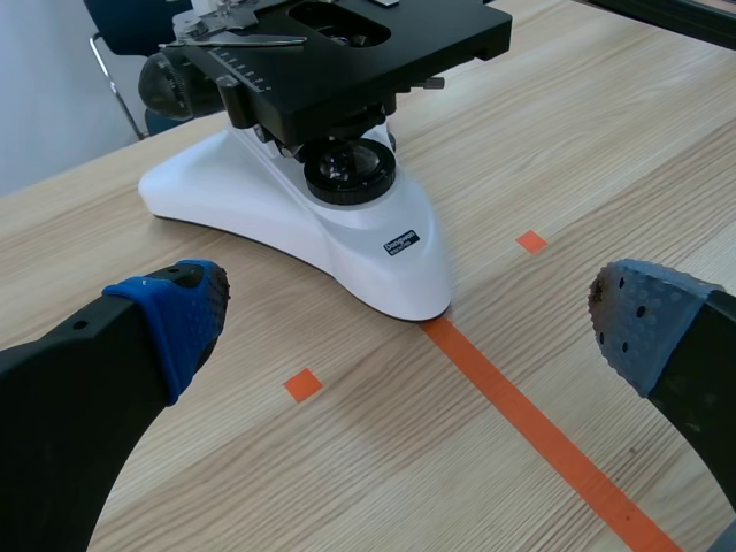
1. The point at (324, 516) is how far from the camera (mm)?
The point at (324, 516) sits about 252 millimeters away.
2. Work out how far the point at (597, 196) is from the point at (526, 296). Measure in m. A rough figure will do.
Approximately 0.14 meters.
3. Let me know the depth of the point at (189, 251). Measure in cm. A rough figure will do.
About 39 centimeters from the camera.
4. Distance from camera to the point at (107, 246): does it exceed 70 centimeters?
no
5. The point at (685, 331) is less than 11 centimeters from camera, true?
yes
